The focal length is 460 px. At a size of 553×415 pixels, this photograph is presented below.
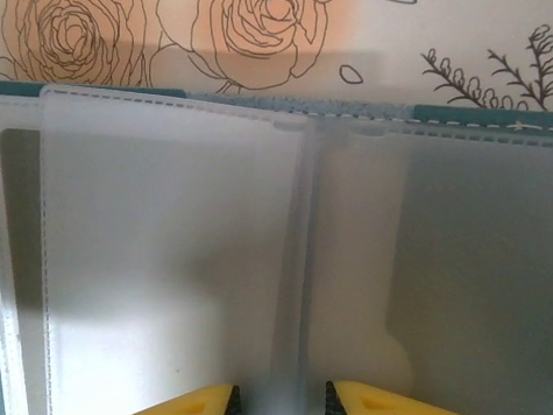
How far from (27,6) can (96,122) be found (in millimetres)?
36

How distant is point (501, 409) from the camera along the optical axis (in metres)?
0.08

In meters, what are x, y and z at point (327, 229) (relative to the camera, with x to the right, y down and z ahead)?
(0.009, 0.004, 0.082)

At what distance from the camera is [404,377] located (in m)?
0.08

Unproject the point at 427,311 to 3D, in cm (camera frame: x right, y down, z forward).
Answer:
(2.7, 1.9, 8.0)

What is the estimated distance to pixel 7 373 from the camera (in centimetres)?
11.2

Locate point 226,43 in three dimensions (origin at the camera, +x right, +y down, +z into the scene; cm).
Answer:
(-1.0, -3.1, 8.9)

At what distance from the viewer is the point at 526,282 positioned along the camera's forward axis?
75mm

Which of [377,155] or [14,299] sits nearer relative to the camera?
[377,155]

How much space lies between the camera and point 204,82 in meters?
0.09

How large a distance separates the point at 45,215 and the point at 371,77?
0.236ft

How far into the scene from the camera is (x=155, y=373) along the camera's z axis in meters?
0.10

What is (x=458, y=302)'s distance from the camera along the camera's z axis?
0.258 feet

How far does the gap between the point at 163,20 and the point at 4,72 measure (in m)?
0.04

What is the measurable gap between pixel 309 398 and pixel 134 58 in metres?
0.08

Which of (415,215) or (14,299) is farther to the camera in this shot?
(14,299)

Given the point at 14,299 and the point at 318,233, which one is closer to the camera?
the point at 318,233

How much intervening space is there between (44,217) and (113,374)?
3.8 centimetres

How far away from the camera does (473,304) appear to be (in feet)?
0.26

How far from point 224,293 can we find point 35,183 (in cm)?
4.6

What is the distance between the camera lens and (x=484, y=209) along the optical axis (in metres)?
0.07
